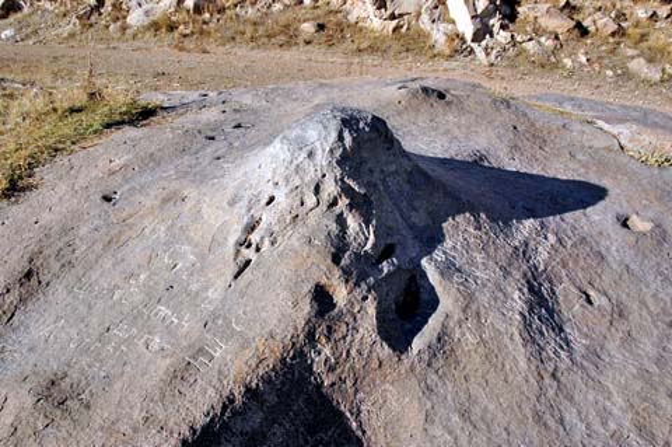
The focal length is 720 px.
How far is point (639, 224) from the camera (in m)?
5.648
